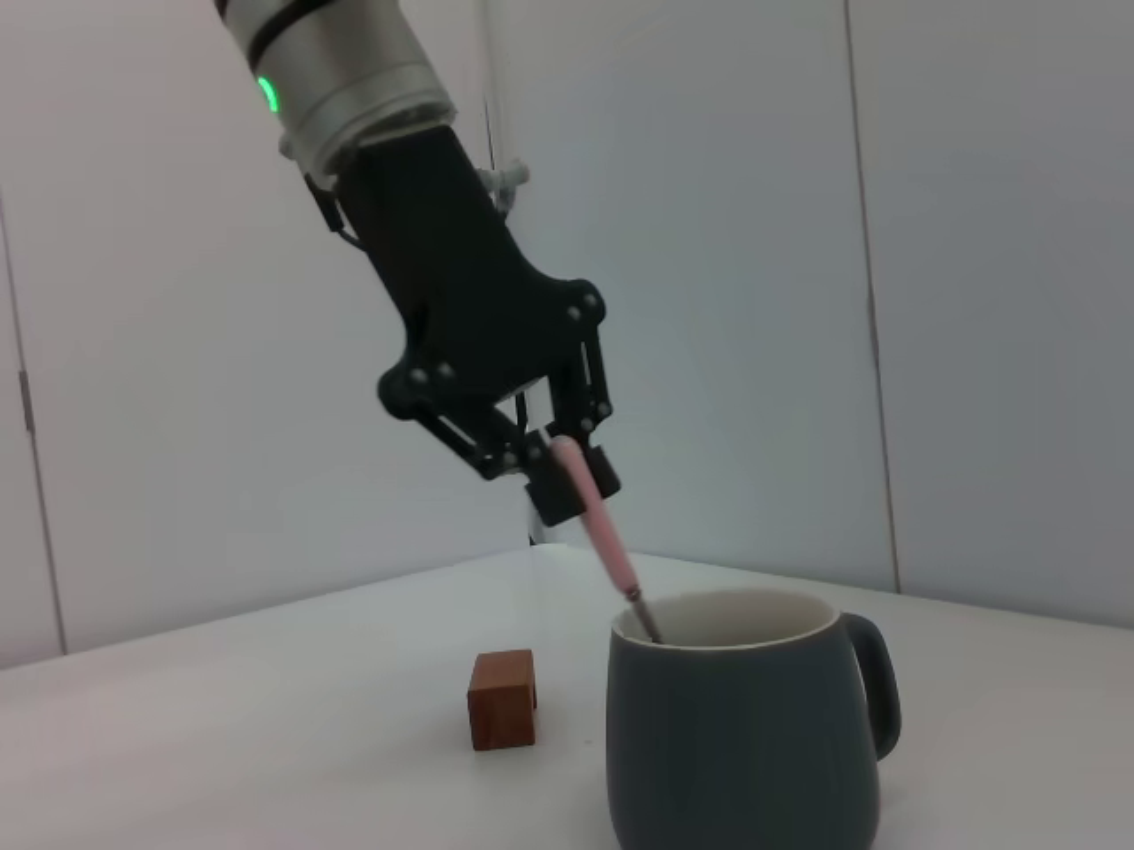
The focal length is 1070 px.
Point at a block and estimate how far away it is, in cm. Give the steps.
Pixel: (502, 689)
Edge pixels: (467, 703), (536, 697)
Span in the image = sqrt((536 - 467)**2 + (703 - 697)**2) = 69 px
True span ~ 3.2 cm
Distance from the camera = focal length * true span / span in the image = 1070 * 3.2 / 69 = 49.6 cm
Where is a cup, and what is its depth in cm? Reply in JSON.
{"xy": [753, 725], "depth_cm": 31.7}
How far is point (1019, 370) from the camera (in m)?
0.620
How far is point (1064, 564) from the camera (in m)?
0.617
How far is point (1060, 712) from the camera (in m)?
0.485
